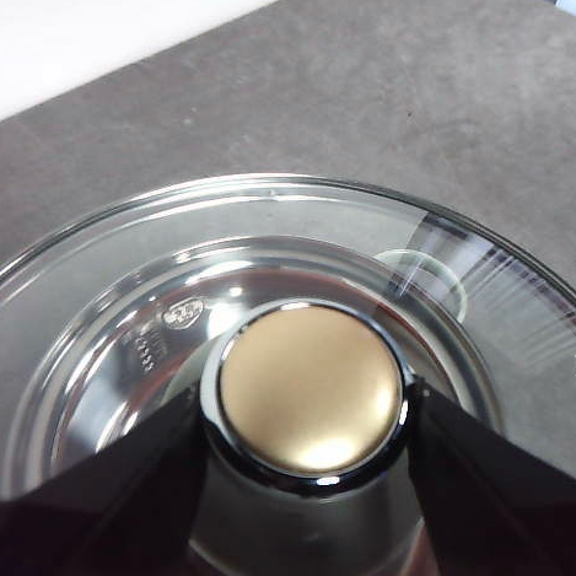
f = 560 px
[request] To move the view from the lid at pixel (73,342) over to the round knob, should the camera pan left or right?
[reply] Right
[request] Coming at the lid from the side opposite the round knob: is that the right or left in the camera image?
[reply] Left
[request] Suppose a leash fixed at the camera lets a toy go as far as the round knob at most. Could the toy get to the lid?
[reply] No
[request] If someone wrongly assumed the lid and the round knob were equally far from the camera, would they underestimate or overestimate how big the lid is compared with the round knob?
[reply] Underestimate
